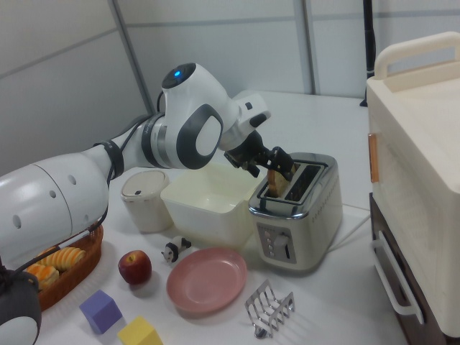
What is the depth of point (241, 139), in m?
0.825
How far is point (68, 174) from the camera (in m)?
0.556
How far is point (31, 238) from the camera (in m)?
0.524
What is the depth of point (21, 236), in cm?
51.5
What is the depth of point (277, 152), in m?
0.865
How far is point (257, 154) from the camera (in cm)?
87.1
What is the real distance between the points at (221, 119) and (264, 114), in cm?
8.8
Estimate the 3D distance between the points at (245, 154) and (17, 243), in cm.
46.0
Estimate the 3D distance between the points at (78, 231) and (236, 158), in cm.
37.9
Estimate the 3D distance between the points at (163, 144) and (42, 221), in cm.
25.5
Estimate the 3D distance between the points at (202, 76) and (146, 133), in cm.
13.7
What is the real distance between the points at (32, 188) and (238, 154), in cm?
42.2
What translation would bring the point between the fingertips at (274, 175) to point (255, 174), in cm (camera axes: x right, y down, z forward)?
-4.1, -0.3, 2.0
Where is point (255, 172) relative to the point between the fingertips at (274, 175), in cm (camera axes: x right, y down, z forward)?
-4.1, -0.8, 2.0
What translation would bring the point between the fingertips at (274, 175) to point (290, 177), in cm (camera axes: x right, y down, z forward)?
3.0, 0.3, -4.7
